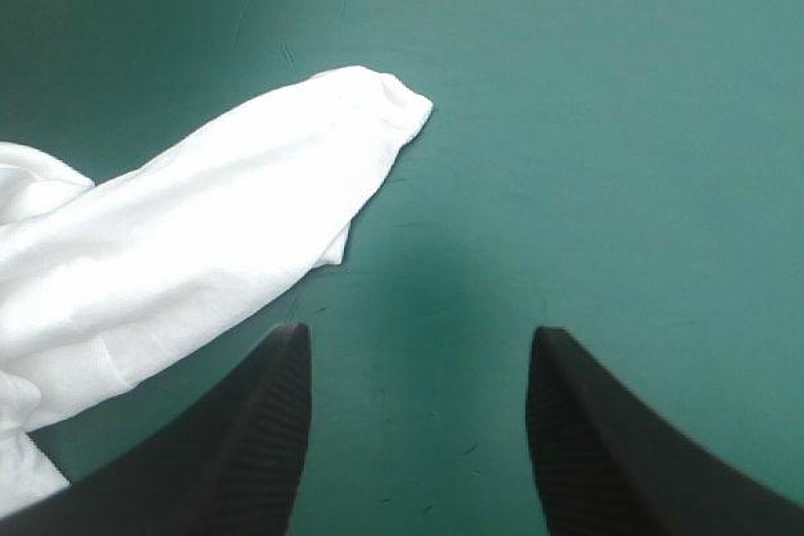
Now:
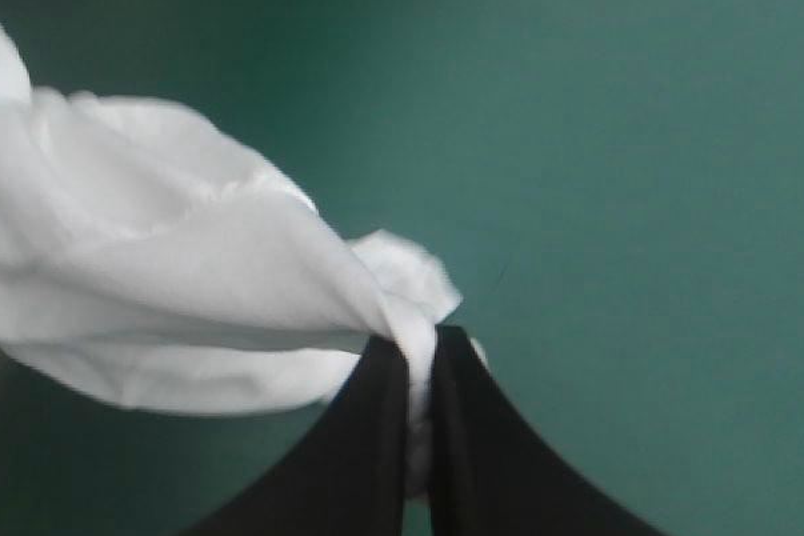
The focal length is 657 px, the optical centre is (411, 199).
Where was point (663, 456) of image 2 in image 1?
[581, 322]
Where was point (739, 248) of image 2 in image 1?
[629, 57]
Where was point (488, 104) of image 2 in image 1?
out of view
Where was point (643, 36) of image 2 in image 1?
out of view
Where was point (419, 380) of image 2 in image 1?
moved
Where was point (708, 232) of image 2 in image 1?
[588, 48]
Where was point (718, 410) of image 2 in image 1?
[635, 254]
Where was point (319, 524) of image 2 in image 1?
on the gripper
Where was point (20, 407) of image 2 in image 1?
out of view
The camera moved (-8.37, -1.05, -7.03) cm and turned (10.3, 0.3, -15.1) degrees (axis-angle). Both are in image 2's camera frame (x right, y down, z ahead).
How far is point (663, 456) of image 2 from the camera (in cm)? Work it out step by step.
In image 1: (581, 322)
Lens distortion: small
Corrected for the turn = (581, 322) rotated by (-10.3, -0.3, 15.1) degrees = (531, 491)
Parallax in x = 531 - 663 = -132 px
Pixels from centre = 531 - 411 = 120 px
Depth = (focal length · move right - pixels from centre · move ahead) / parallax = (657 · (-8.37) - 120 · (-7.03)) / (-132) = (-5499.09 - (-843.6)) / (-132) = -4655.49 / (-132) = 35.3 cm
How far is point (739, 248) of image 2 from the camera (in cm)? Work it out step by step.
In image 1: (629, 57)
Lens distortion: small
Corrected for the turn = (629, 57) rotated by (-10.3, -0.3, 15.1) degrees = (636, 236)
Parallax in x = 636 - 739 = -103 px
Pixels from centre = 636 - 411 = 225 px
Depth = (focal length · move right - pixels from centre · move ahead) / parallax = (657 · (-8.37) - 225 · (-7.03)) / (-103) = (-5499.09 - (-1581.75)) / (-103) = -3917.34 / (-103) = 38.0 cm
